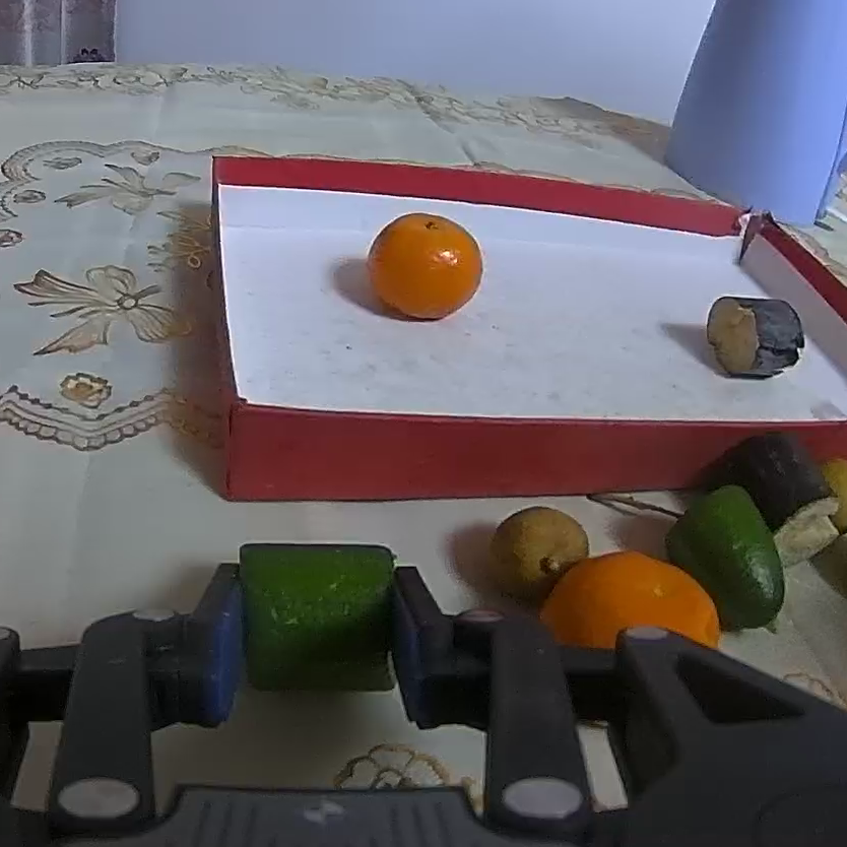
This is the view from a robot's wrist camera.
Prompt: For a 3 centimetres opening, is the whole orange at (425, 265) narrow enough?
Options: Yes | No
Response: No

Prompt: Depth to the whole orange at (425, 265), please.
Options: 28.0 centimetres | 14.4 centimetres
Response: 28.0 centimetres

Prompt: Report the point-to-point distance between the blue kettle at (763, 123) and the whole orange at (425, 265).
Options: 40.6 centimetres | 78.9 centimetres
Response: 40.6 centimetres

